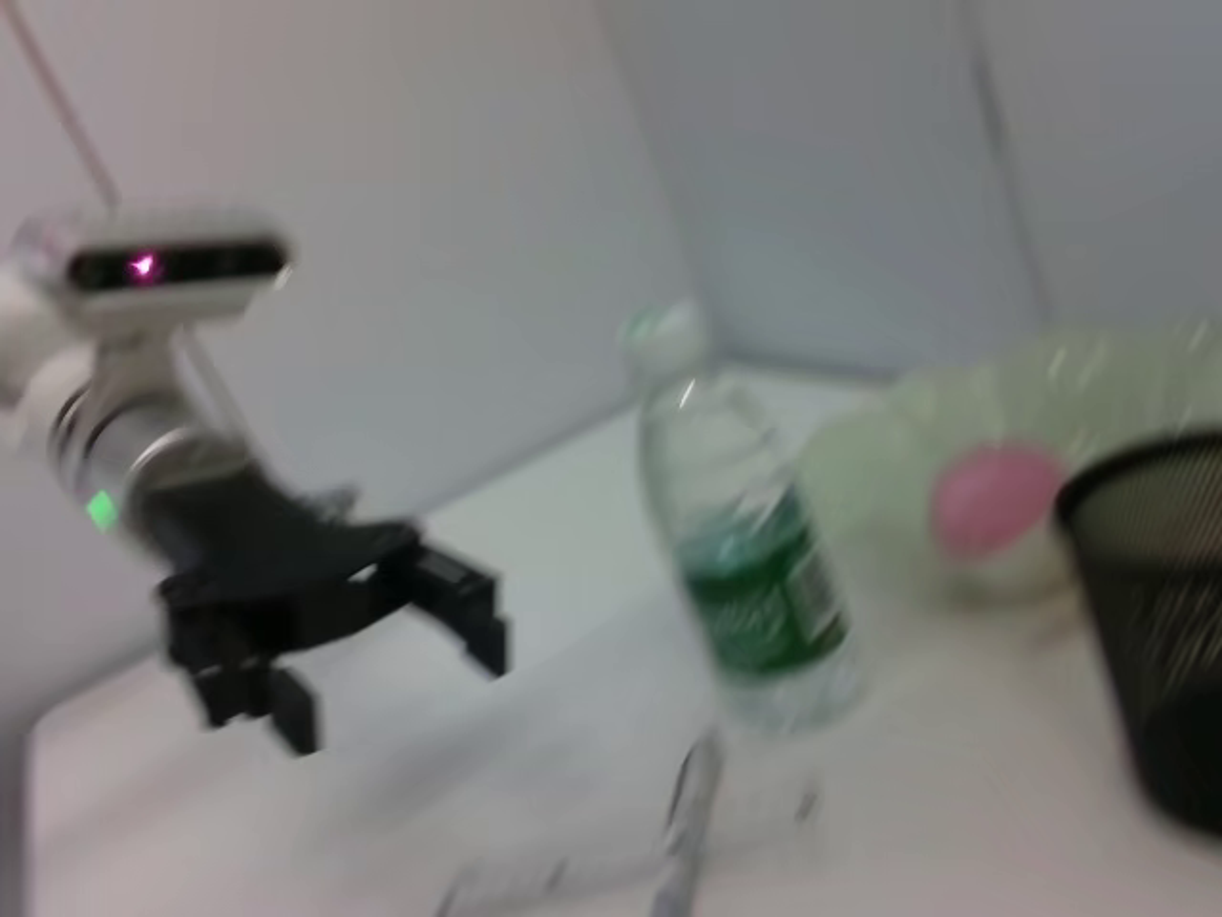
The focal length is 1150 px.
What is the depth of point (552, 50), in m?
0.886
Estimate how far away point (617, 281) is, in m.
0.950
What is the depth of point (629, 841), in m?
0.441
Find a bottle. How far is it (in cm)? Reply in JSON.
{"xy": [745, 554], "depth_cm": 43.4}
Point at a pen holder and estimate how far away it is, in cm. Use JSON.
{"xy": [1156, 612], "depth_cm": 31.0}
